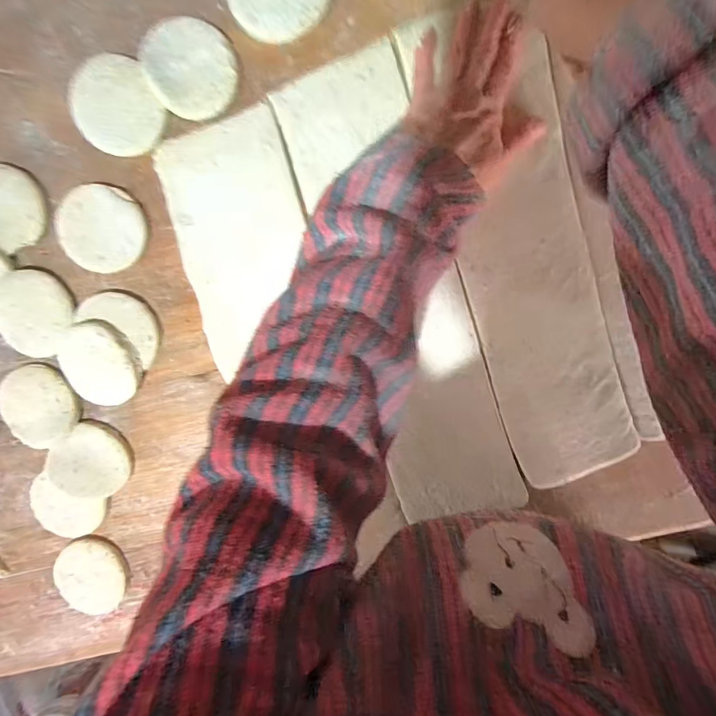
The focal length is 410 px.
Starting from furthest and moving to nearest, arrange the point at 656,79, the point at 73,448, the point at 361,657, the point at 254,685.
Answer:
1. the point at 73,448
2. the point at 656,79
3. the point at 361,657
4. the point at 254,685

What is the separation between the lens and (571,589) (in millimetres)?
220

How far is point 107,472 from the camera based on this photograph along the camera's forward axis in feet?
1.299

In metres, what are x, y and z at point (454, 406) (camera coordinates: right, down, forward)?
(0.088, 0.046, 0.380)

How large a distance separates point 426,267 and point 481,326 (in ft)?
0.441

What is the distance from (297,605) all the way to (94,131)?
1.309ft

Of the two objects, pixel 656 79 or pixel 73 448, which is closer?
pixel 656 79

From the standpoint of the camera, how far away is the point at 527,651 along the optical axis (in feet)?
0.622

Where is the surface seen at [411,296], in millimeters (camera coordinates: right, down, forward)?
(31, -36, 245)

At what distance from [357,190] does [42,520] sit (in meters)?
0.448

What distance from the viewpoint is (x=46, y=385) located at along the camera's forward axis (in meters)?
0.380

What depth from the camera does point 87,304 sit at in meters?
0.369

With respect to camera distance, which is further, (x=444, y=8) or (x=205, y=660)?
(x=444, y=8)

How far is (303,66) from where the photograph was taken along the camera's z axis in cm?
34.7

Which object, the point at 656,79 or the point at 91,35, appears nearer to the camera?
the point at 656,79

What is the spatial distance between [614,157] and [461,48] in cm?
17.6

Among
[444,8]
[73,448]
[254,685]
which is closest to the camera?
[254,685]

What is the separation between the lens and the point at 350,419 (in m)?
0.211

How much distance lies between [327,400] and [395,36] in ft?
1.028

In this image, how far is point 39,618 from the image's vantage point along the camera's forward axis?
441mm

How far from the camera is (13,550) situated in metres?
0.421

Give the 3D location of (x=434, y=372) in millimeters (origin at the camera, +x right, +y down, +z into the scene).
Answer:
(68, 14, 374)

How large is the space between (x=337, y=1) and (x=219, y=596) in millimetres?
428
